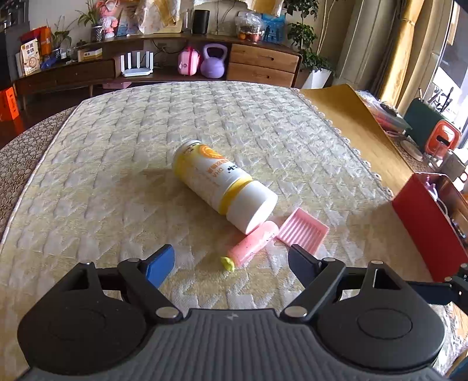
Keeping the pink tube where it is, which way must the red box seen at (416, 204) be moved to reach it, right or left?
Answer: left
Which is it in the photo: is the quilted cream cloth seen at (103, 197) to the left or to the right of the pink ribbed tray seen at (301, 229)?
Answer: left
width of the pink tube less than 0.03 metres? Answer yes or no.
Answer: yes
